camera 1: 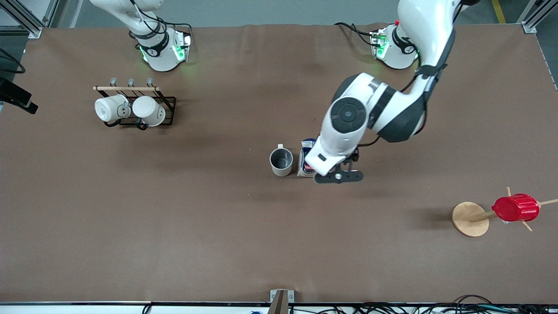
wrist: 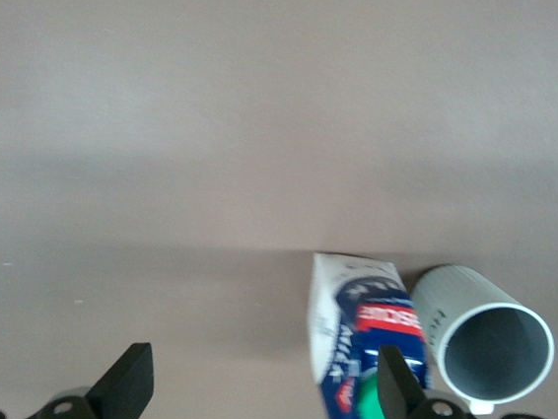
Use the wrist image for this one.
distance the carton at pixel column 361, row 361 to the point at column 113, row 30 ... 34.0 centimetres
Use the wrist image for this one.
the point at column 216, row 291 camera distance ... 38.1 centimetres
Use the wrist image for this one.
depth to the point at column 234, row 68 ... 34.2 centimetres
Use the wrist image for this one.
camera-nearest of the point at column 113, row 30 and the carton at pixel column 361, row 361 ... the carton at pixel column 361, row 361
